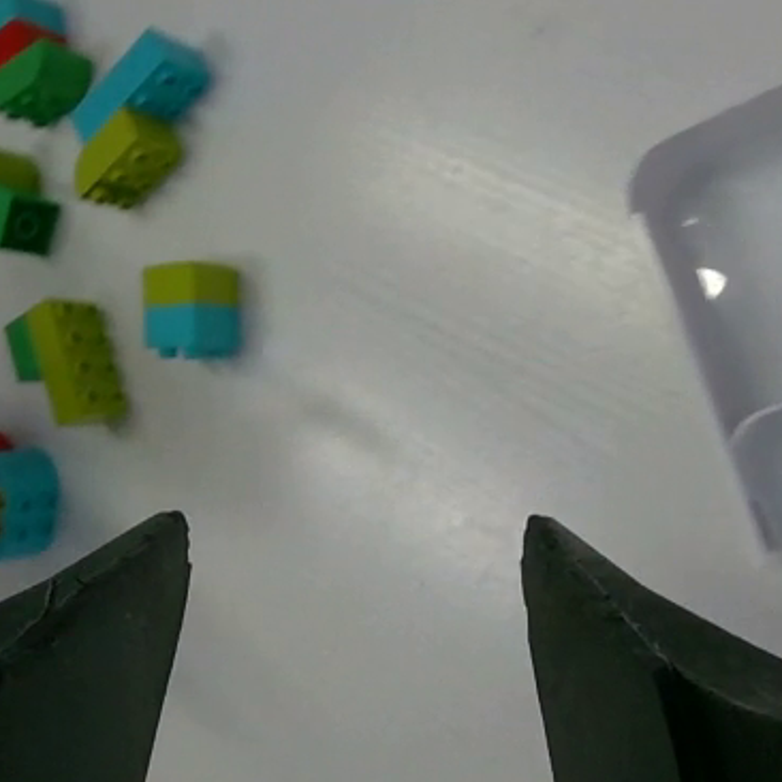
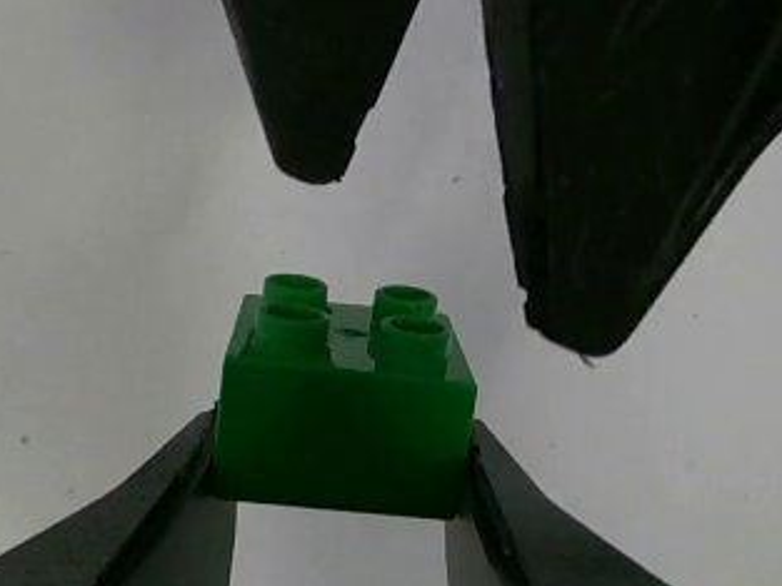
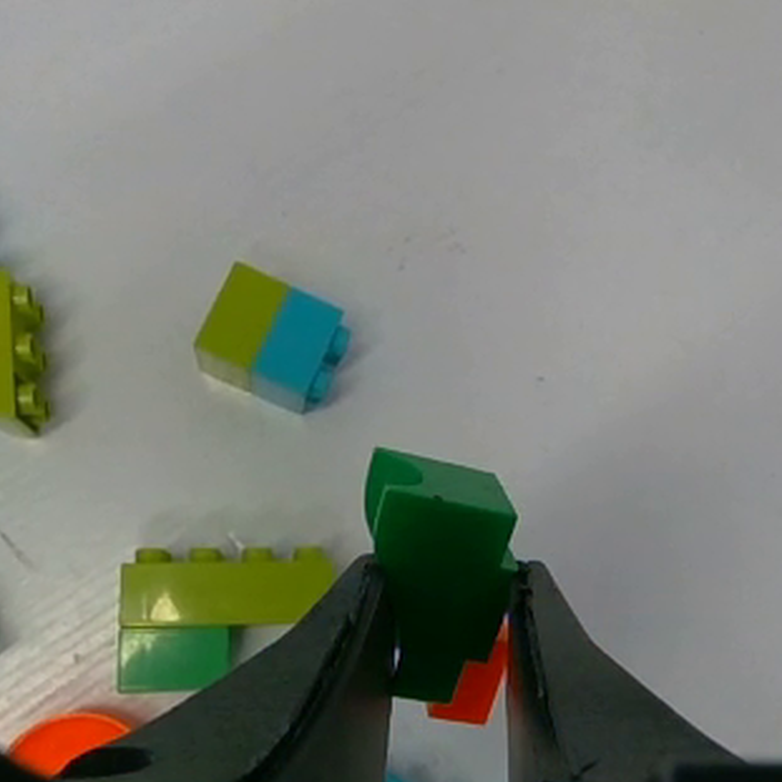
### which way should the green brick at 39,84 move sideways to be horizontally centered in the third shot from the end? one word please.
right

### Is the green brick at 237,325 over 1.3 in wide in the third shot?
no

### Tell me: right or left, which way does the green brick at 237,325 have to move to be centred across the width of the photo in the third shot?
right

